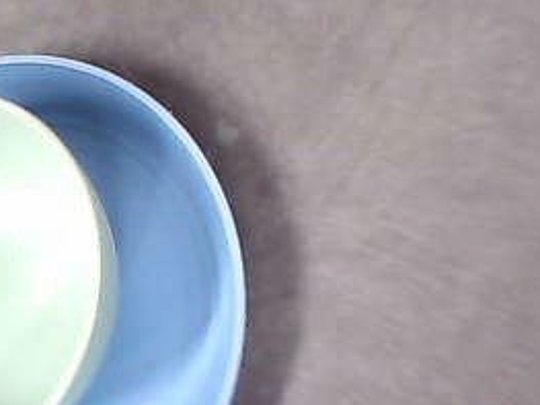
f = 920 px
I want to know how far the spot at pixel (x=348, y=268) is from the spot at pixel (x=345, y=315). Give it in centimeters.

roughly 1.6cm

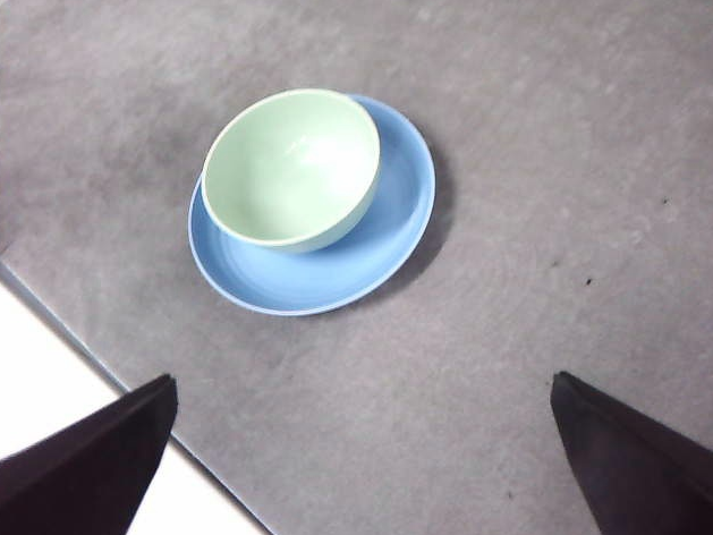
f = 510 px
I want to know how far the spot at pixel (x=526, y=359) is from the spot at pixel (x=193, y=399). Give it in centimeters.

roughly 23.9cm

